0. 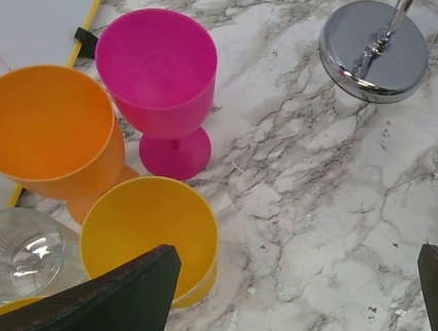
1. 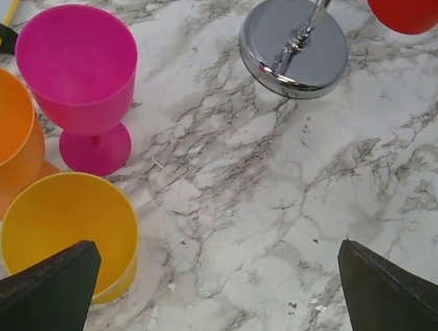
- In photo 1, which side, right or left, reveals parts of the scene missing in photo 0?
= right
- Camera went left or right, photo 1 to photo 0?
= left
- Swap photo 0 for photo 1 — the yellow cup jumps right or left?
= left
